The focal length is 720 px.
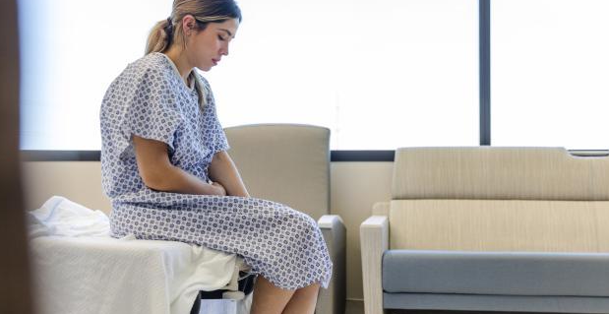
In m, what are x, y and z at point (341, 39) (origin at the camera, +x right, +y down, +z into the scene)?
(0.20, -0.62, 3.84)

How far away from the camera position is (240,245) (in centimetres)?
180

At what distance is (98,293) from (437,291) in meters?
1.53

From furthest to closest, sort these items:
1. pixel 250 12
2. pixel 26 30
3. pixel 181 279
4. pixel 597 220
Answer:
pixel 250 12 > pixel 597 220 > pixel 181 279 > pixel 26 30

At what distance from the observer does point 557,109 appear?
369 cm

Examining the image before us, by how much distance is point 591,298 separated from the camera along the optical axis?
8.99 feet

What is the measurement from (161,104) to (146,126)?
0.07 m

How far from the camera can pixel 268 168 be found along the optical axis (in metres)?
3.42

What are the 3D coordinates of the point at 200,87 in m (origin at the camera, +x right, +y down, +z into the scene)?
(-0.30, -0.20, 2.07)

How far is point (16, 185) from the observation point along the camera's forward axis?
1.07 ft

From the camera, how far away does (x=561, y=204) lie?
3.33 metres

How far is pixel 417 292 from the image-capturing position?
283cm

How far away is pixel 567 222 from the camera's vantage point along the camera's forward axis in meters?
3.27

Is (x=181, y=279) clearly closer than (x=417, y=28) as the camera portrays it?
Yes

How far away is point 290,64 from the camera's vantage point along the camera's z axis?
3.86m

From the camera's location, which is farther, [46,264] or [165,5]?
[165,5]

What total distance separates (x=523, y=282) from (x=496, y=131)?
118 cm

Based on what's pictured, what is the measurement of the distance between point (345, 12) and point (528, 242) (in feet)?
4.94

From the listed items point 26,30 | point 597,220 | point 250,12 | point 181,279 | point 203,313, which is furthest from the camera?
point 250,12

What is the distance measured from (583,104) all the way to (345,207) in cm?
131

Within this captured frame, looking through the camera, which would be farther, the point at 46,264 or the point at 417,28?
the point at 417,28

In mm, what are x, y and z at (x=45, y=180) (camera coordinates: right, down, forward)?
(-124, 11, 346)

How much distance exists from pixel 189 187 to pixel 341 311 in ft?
5.44
